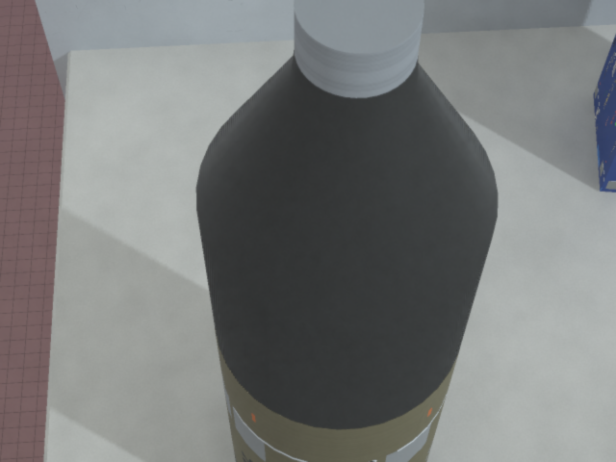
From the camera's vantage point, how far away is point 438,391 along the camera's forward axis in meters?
0.373

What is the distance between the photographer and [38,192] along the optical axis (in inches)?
64.87

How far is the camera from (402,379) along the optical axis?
1.100ft

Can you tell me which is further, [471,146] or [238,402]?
[238,402]

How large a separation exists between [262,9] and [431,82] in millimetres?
357

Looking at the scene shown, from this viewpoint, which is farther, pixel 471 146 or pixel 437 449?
pixel 437 449

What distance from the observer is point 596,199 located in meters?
0.592

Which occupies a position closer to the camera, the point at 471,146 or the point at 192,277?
the point at 471,146

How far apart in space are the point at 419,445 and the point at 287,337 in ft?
0.407

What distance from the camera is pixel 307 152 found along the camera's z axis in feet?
0.889

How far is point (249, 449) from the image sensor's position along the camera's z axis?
422 millimetres

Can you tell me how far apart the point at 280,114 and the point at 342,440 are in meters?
0.140

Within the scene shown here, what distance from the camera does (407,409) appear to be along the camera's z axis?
0.362 m

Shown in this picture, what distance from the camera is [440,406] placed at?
40.0cm

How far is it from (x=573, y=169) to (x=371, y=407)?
29.9 centimetres

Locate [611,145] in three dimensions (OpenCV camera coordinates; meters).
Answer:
(0.160, -0.045, 0.575)

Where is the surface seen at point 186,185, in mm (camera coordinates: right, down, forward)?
(-67, -25, 596)
